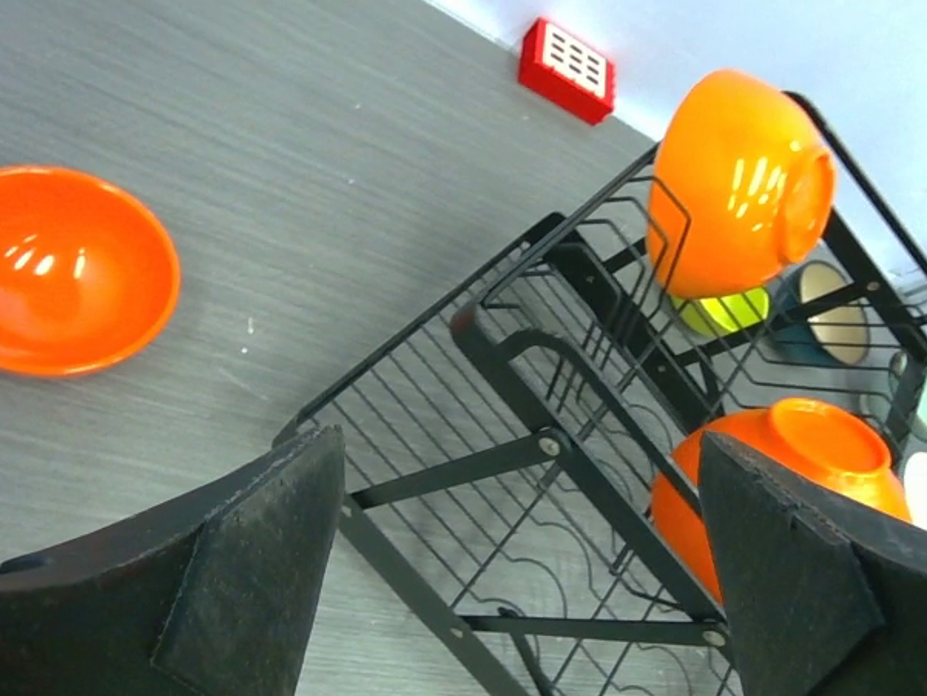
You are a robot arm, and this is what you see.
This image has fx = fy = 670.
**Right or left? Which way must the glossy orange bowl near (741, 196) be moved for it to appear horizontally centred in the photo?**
left

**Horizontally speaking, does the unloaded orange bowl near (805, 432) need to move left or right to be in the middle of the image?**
left

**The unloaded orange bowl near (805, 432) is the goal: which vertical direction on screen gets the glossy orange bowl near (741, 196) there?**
down

